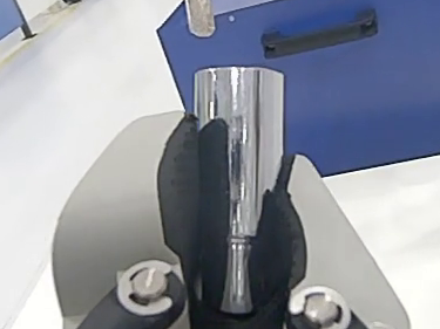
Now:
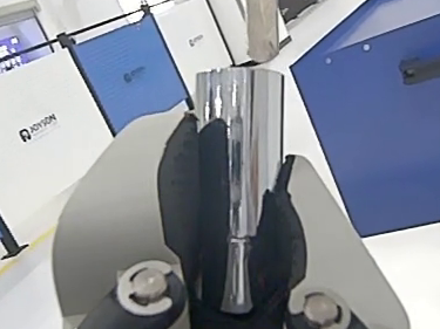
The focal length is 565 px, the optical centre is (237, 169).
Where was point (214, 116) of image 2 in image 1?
moved
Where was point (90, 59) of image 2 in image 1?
out of view
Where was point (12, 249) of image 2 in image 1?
out of view
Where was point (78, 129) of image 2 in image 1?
out of view
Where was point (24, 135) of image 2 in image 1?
out of view
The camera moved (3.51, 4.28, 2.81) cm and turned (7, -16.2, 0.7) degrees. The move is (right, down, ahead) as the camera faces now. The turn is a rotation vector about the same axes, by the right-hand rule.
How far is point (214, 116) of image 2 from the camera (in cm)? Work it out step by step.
Same point in image 1: it moved, so can't triangulate
Depth ≈ 11.6 cm
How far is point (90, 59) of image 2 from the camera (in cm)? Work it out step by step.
Same point in image 1: out of view, so can't triangulate
Depth ≈ 472.2 cm
